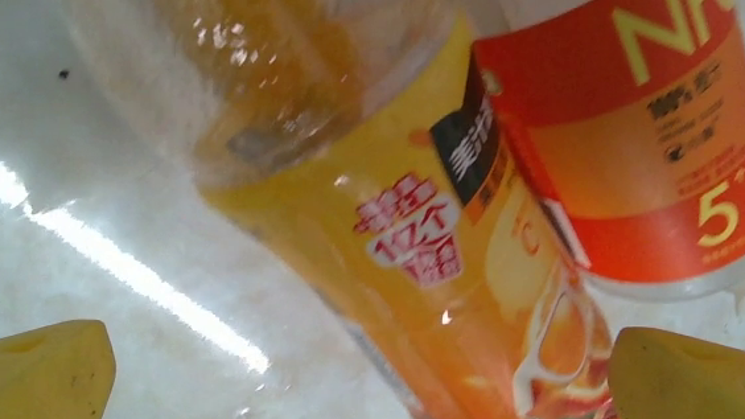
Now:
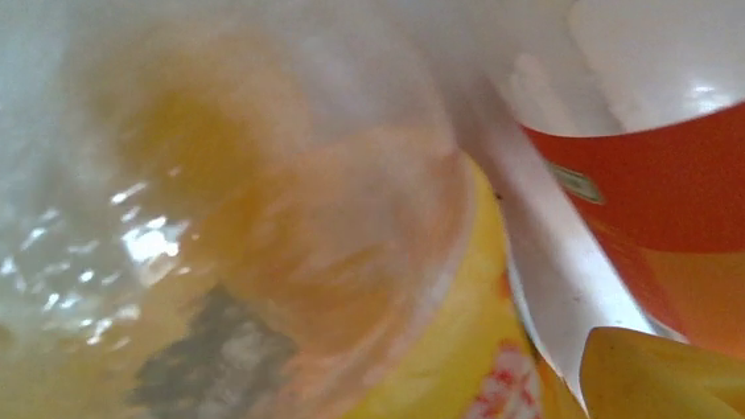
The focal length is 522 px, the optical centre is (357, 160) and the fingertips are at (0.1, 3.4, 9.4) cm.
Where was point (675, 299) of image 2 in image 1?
[546, 170]
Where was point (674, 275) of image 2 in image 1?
[544, 148]
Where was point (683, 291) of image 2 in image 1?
[550, 157]
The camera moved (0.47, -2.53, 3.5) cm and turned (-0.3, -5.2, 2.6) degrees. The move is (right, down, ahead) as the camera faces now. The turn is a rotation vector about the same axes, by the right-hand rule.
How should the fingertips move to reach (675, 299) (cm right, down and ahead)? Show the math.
In image 1: (546, 170)
Lens distortion: small
With the camera's turn undone = (546, 170) rotated by (0.3, 5.2, -2.6) degrees = (602, 158)
Disparity in y = 158 - 299 = -141 px
Pixels from centre = 158 - 160 = -2 px
Depth = (focal length * move down - pixels from centre * move ahead) / disparity = (522 * (-2.53) - (-2) * 3.5) / (-141) = (-1320.66 - (-7)) / (-141) = -1313.66 / (-141) = 9.3 cm
Right of the camera = (x - centre x) * depth / focal length = (675 - 357) * 9.3 / 522 = 5.7 cm
Down from the camera = (y - centre y) * depth / focal length = (299 - 160) * 9.3 / 522 = 2.5 cm
From the fingertips = (right, down, depth) - fingertips = (5.7, 2.5, 9.3) - (0.1, 3.4, 9.4) = (5.6, -0.9, -0.1) cm
Between the fingers? no
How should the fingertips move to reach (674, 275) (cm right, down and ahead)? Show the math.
In image 1: (544, 148)
Lens distortion: small
With the camera's turn undone = (544, 148) rotated by (0.3, 5.2, -2.6) degrees = (599, 135)
Disparity in y = 135 - 275 = -140 px
Pixels from centre = 135 - 160 = -25 px
Depth = (focal length * move down - pixels from centre * move ahead) / disparity = (522 * (-2.53) - (-25) * 3.5) / (-140) = (-1320.66 - (-87.5)) / (-140) = -1233.16 / (-140) = 8.8 cm
Right of the camera = (x - centre x) * depth / focal length = (674 - 357) * 8.8 / 522 = 5.3 cm
Down from the camera = (y - centre y) * depth / focal length = (275 - 160) * 8.8 / 522 = 1.9 cm
From the fingertips = (right, down, depth) - fingertips = (5.3, 1.9, 8.8) - (0.1, 3.4, 9.4) = (5.2, -1.5, -0.6) cm
Between the fingers? no
